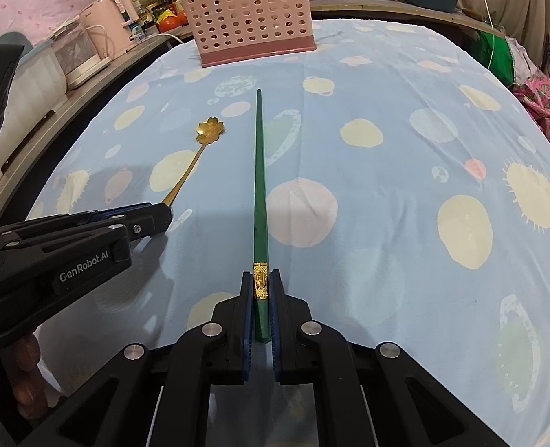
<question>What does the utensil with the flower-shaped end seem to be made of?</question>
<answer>It seems to be made of gold-colored metal.</answer>
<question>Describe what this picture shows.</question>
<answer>Black robot grippers are at work over a table with a spotted light blue cover, one of them gripping a thin green stick and another near a golden utensil, with a pink container at the far side.</answer>
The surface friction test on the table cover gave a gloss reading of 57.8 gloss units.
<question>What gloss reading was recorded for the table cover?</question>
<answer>57.8 gloss units</answer>
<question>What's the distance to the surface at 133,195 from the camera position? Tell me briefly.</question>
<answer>The camera sees the surface at 133,195 at a depth of 18.7 cm.</answer>
